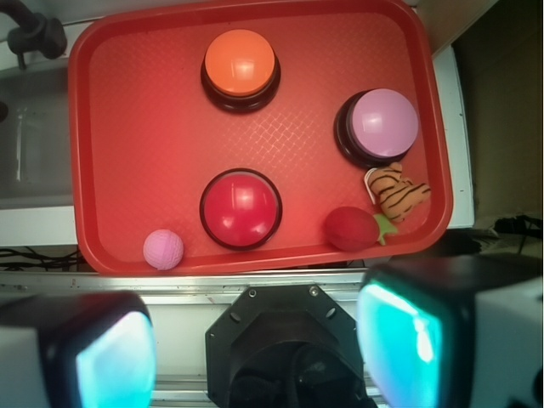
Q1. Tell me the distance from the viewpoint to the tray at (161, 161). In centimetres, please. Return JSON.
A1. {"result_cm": 31.3}

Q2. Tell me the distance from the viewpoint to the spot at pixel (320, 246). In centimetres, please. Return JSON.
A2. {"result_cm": 30.4}

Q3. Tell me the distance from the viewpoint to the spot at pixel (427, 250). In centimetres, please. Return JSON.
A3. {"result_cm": 31.2}

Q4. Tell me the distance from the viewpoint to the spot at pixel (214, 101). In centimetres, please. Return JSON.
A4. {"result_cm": 31.7}

